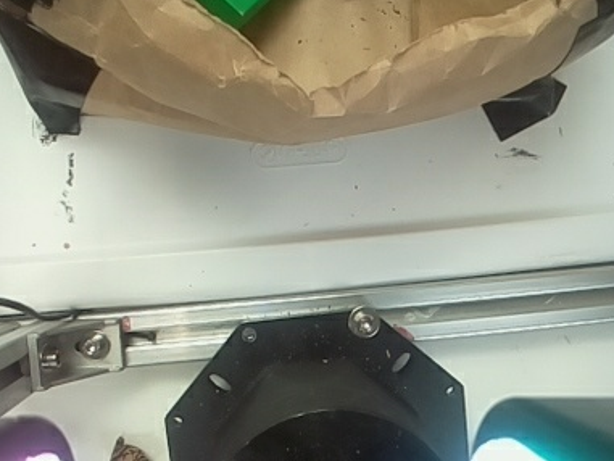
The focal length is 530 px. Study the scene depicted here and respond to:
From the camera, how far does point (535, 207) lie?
0.304 meters

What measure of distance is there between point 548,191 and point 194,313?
0.685 feet

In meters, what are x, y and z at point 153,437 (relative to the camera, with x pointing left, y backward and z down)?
(0.089, -0.299, 0.121)

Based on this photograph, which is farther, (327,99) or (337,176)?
(337,176)

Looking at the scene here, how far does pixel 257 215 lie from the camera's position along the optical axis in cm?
29.7

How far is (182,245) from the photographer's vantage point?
0.295 meters

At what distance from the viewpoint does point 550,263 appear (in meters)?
0.302

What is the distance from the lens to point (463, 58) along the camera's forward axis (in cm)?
16.9

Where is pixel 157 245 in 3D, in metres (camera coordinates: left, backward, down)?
(0.084, -0.295, 0.008)

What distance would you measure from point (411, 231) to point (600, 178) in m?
0.110

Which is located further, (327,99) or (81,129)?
(81,129)

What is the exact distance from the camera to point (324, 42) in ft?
1.003

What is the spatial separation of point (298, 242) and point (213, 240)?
0.156ft

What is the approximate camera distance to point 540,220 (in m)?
0.304

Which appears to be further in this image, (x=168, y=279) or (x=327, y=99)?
(x=168, y=279)

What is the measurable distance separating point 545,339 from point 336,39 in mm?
206

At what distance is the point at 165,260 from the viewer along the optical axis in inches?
11.58

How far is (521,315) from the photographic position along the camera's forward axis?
301 mm

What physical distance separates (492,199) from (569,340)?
0.302ft

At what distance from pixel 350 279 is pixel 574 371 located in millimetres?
138

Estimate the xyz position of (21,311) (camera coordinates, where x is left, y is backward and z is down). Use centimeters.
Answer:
(16.3, -28.8, 4.6)
